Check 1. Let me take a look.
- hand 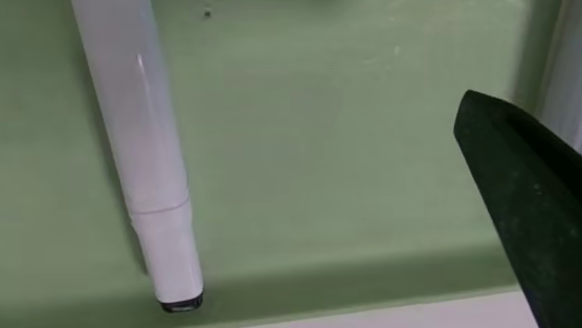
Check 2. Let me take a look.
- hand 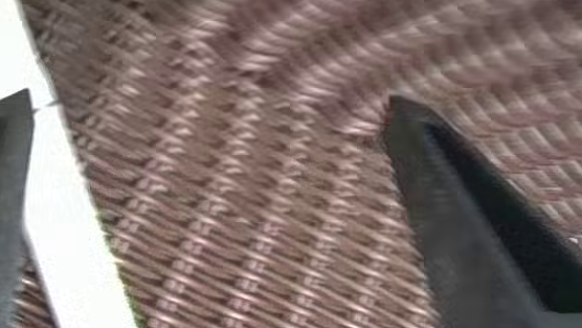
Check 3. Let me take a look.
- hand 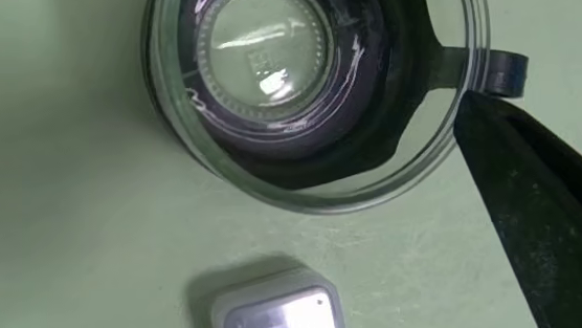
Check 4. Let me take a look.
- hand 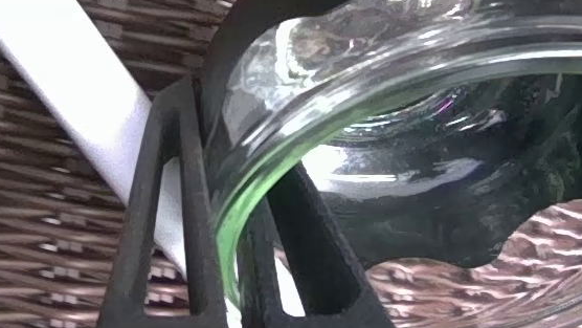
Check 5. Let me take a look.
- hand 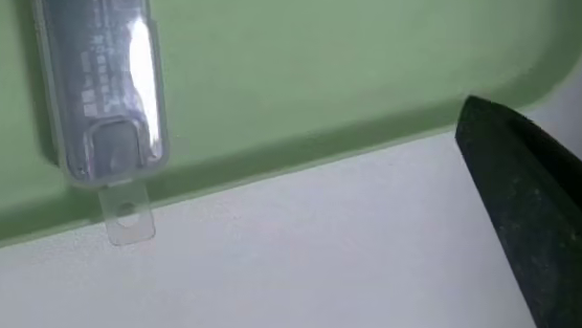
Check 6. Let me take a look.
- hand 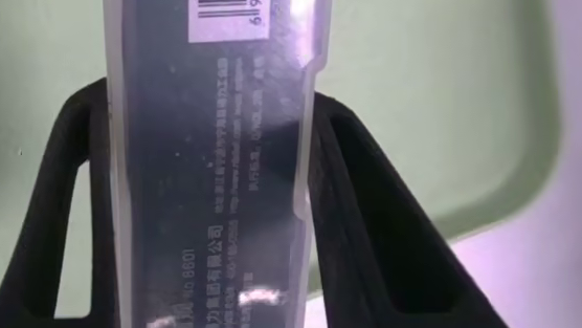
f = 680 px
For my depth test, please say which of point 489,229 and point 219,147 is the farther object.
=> point 489,229
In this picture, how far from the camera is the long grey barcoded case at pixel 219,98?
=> 13.3 centimetres
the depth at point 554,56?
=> 30.1 centimetres
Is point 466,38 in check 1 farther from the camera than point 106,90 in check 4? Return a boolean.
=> true
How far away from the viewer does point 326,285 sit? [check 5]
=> 29.3 centimetres
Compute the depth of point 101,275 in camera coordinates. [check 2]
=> 15.8 centimetres
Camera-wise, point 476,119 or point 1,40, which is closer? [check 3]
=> point 476,119
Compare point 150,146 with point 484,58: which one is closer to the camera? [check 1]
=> point 150,146
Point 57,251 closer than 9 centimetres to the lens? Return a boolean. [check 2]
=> false
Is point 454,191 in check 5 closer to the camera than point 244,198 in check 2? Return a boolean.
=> false
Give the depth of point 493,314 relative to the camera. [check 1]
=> 23.1 centimetres
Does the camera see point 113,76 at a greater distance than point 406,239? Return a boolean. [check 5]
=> false
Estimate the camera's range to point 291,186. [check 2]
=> 21.1 centimetres
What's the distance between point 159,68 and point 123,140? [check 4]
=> 2.6 centimetres
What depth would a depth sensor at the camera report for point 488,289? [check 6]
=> 30.8 centimetres
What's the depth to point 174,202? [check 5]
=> 22.9 centimetres
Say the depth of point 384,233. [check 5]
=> 29.7 centimetres
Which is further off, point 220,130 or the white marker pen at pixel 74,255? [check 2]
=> point 220,130
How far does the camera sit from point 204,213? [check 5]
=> 25.4 centimetres
